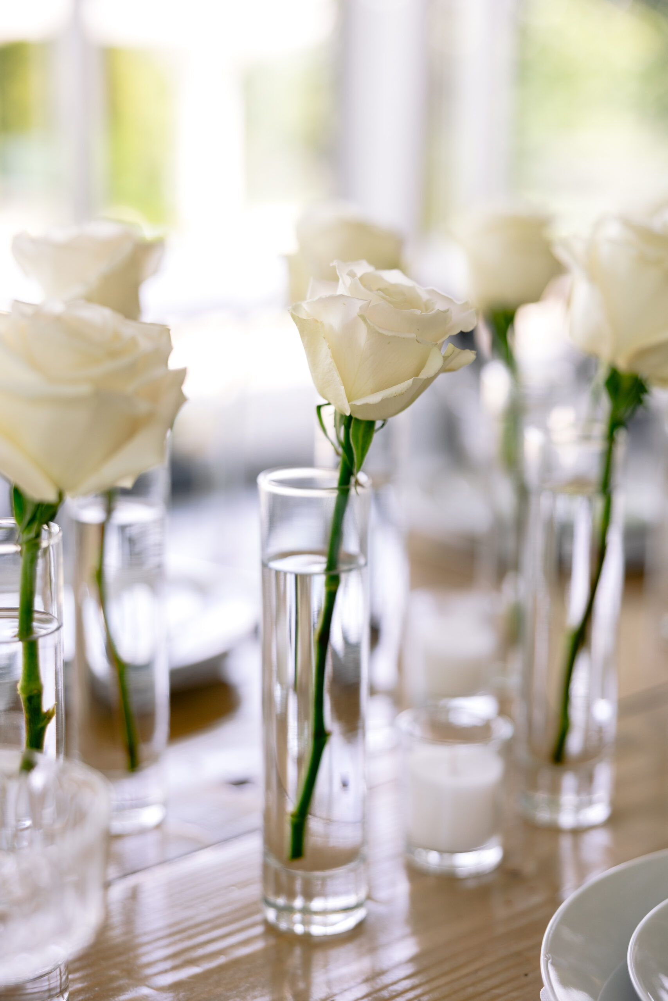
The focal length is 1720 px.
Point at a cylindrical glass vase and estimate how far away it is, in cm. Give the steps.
Pixel: (294, 701)
Edges: (306, 469), (319, 933)
Apparent size = √((319 - 306)² + (933 - 469)²) = 464 px
Real size ≈ 19.0 cm
Distance = focal length × real size / apparent size = 1720 × 19.0 / 464 = 70.4 cm
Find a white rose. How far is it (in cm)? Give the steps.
Pixel: (379, 340)
Edges: (306, 350), (475, 324)
Apparent size = √((475 - 306)² + (350 - 324)²) = 171 px
Real size ≈ 6.3 cm
Distance = focal length × real size / apparent size = 1720 × 6.3 / 171 = 63.4 cm
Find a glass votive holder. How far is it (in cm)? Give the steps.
Pixel: (453, 787)
Edges: (451, 699), (457, 875)
Apparent size = √((457 - 451)² + (875 - 699)²) = 176 px
Real size ≈ 7.9 cm
Distance = focal length × real size / apparent size = 1720 × 7.9 / 176 = 77.2 cm
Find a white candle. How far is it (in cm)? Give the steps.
Pixel: (454, 796)
Edges: (444, 851), (463, 744)
Apparent size = √((463 - 444)² + (851 - 744)²) = 109 px
Real size ≈ 4.9 cm
Distance = focal length × real size / apparent size = 1720 × 4.9 / 109 = 77.3 cm
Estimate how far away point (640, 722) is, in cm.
92.9
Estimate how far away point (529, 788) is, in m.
0.814
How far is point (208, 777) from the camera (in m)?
0.854
